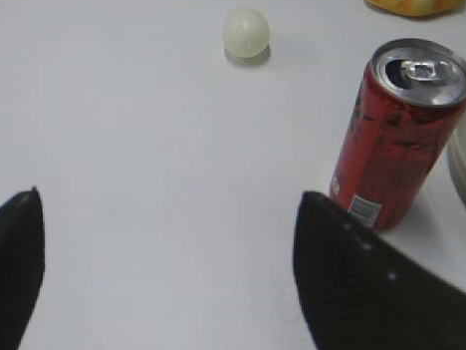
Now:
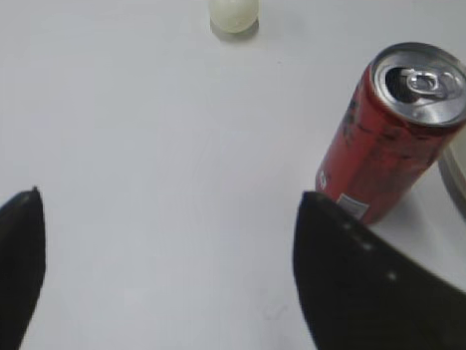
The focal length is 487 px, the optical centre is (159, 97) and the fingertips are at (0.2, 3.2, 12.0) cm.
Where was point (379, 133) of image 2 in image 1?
[383, 119]
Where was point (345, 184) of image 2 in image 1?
[356, 184]
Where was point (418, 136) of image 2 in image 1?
[419, 118]
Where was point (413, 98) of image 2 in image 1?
[413, 85]
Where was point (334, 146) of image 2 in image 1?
[344, 147]
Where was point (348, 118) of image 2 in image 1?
[354, 114]
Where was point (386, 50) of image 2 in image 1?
[385, 46]
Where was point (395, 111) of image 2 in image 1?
[396, 94]
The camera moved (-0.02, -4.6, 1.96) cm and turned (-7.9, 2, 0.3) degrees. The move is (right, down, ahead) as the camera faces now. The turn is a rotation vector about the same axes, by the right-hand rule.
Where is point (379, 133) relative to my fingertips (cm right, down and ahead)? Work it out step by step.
Same point in image 1: (383, 119)
Lens distortion: small
With the camera's turn undone = (383, 119) rotated by (7.9, -2, -0.3) degrees = (363, 51)
Disparity in y = 51 − 133 = -82 px
Pixels from centre = 51 − 97 = -46 px
Depth = (focal length × move down − pixels from centre × move ahead) ÷ disparity = (487 × (-4.6) − (-46) × 1.96) ÷ (-82) = (-2240.2 − (-90.16)) ÷ (-82) = -2150.04 ÷ (-82) = 26.2 cm
Right of the camera = (x − centre x) × depth ÷ focal length = (379 − 159) × 26.2 ÷ 487 = 11.8 cm
Down from the camera = (y − centre y) × depth ÷ focal length = (133 − 97) × 26.2 ÷ 487 = 1.9 cm
Offset = (right, down, depth) − fingertips = (11.8, 1.9, 26.2) − (0.2, 3.2, 12.0) = (11.6, -1.3, 14.2) cm
Between the fingers? no
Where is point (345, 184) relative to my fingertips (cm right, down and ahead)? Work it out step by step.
Same point in image 1: (356, 184)
Lens distortion: small
With the camera's turn undone = (356, 184) rotated by (7.9, -2, -0.3) degrees = (334, 114)
Disparity in y = 114 − 184 = -70 px
Pixels from centre = 114 − 97 = 17 px
Depth = (focal length × move down − pixels from centre × move ahead) ÷ disparity = (487 × (-4.6) − 17 × 1.96) ÷ (-70) = (-2240.2 − 33.32) ÷ (-70) = -2273.52 ÷ (-70) = 32.5 cm
Right of the camera = (x − centre x) × depth ÷ focal length = (345 − 159) × 32.5 ÷ 487 = 12.4 cm
Down from the camera = (y − centre y) × depth ÷ focal length = (184 − 97) × 32.5 ÷ 487 = 5.8 cm
Offset = (right, down, depth) − fingertips = (12.4, 5.8, 32.5) − (0.2, 3.2, 12.0) = (12.2, 2.6, 20.5) cm
Between the fingers? no
